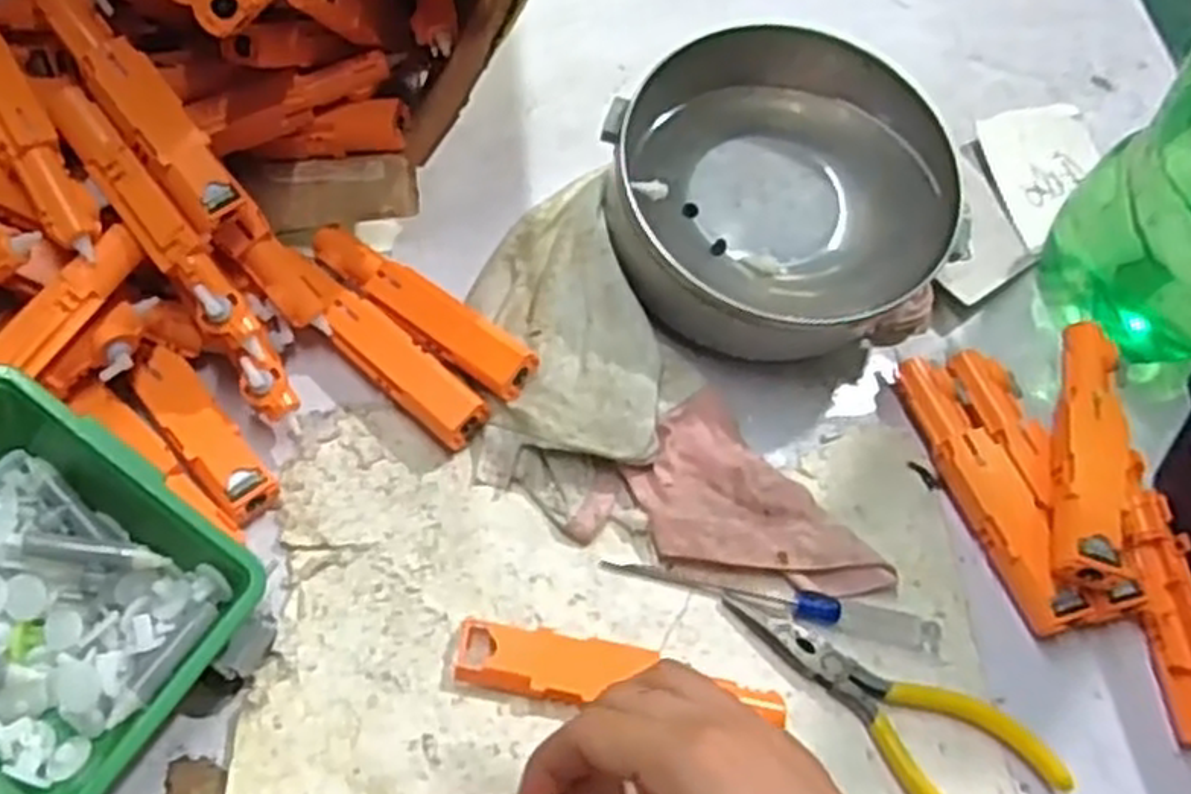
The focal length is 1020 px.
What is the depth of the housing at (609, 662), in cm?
37.1
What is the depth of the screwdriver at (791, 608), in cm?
40.1
